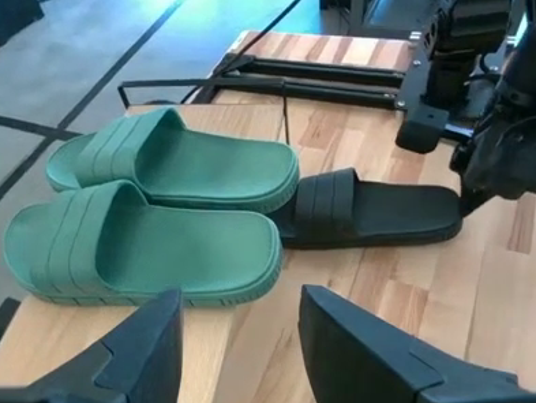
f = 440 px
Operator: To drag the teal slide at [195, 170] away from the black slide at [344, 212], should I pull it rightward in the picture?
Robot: no
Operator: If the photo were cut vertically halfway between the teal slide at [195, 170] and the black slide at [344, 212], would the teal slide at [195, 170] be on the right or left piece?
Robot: left
